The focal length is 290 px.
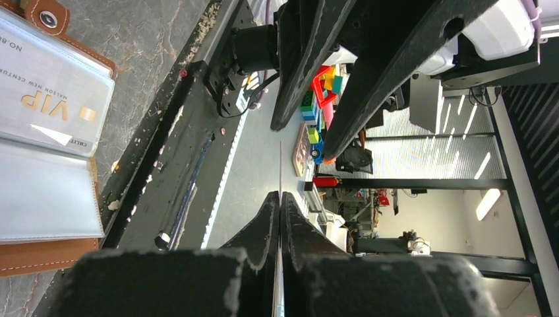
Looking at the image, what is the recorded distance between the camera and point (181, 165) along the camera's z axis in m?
0.320

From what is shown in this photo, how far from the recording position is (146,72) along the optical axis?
0.900ft

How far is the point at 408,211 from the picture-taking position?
4.013 meters

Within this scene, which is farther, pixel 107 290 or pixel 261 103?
pixel 261 103

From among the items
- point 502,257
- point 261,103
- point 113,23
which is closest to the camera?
point 113,23

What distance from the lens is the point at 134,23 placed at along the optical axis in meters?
0.262

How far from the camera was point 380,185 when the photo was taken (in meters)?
3.863

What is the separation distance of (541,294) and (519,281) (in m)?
0.280

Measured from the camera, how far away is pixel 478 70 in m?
0.399

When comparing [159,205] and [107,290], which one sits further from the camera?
[159,205]

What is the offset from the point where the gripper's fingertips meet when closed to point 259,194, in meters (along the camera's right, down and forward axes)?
(-0.043, 0.044, 0.367)

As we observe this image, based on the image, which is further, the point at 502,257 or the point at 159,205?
the point at 502,257

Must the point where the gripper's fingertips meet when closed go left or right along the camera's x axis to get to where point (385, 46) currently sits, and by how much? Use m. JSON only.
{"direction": "right", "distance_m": 0.053}

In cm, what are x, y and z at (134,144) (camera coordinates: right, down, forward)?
(-14.5, -1.5, 27.5)

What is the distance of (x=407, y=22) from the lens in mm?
132

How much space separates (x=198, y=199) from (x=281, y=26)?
242 millimetres

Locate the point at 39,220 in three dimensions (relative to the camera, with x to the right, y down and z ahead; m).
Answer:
(-0.135, 0.033, 0.156)

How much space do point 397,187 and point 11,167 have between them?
4096mm

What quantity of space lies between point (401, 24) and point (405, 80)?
29mm

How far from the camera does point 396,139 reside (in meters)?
4.045

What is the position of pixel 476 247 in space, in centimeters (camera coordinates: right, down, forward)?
(242.8, 110.9, 356.4)

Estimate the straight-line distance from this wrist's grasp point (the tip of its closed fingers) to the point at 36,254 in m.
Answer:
0.139

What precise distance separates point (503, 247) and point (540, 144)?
1.295 metres

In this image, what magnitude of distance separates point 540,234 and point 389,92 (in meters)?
3.886

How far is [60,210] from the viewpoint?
0.559ft

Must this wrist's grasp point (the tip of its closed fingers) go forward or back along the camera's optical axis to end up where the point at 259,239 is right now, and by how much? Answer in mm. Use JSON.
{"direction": "back", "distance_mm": 67}

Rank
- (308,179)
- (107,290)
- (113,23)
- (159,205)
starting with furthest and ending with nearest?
(308,179)
(159,205)
(113,23)
(107,290)
